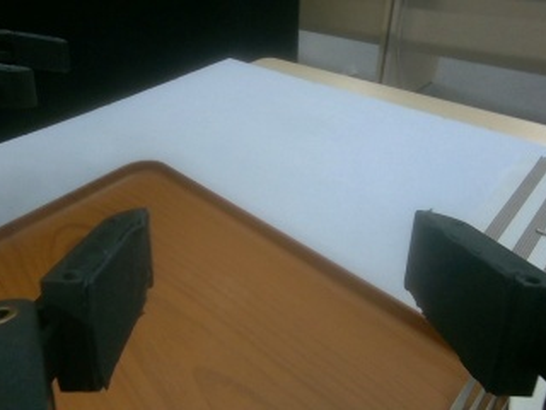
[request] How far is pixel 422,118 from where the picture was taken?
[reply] About 47.3 cm.
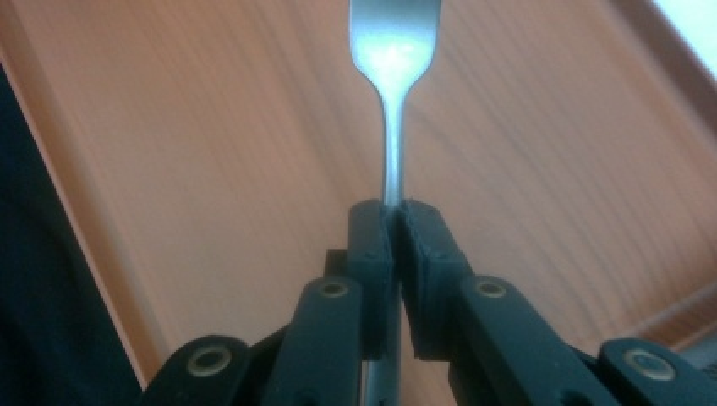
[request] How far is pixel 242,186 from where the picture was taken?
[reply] About 17.5 cm.
